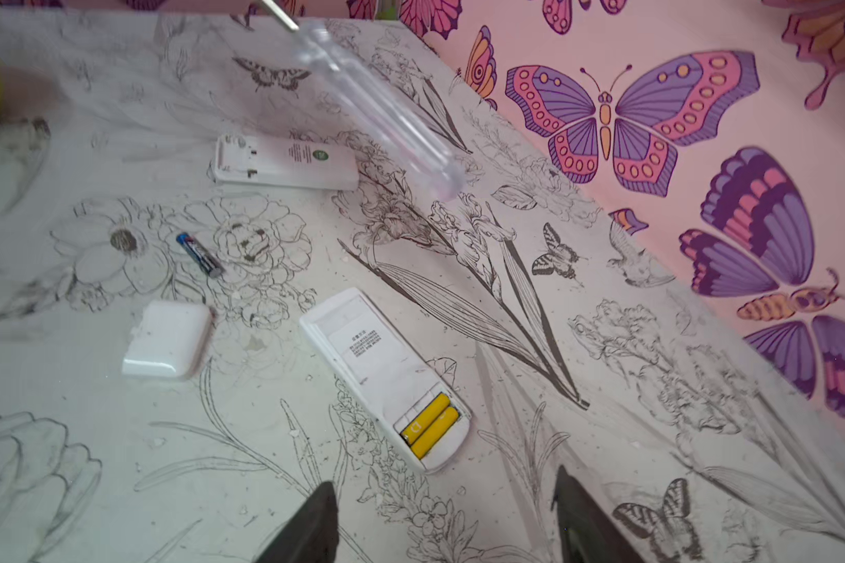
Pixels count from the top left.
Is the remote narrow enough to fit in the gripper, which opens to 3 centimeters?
no

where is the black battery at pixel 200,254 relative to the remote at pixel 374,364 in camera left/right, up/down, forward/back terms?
left 13.8 centimeters, up 7.8 centimeters and forward 1.0 centimeters

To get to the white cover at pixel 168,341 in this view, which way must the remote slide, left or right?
left

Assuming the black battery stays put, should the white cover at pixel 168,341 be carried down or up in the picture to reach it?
up

